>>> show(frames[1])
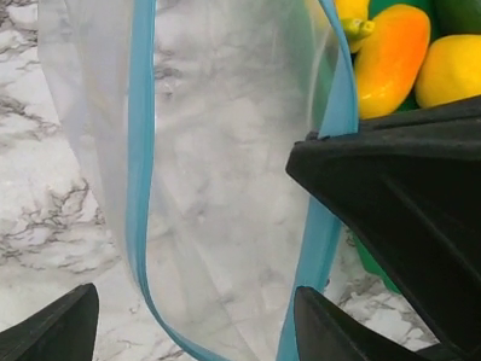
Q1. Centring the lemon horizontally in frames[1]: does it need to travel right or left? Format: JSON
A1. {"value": "left"}

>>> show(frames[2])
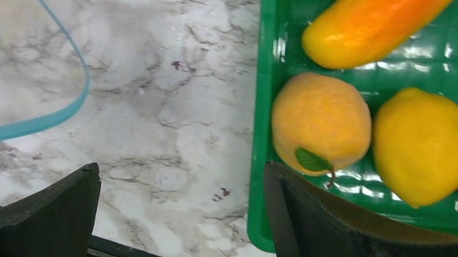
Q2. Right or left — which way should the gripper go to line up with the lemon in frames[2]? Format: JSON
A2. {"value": "right"}

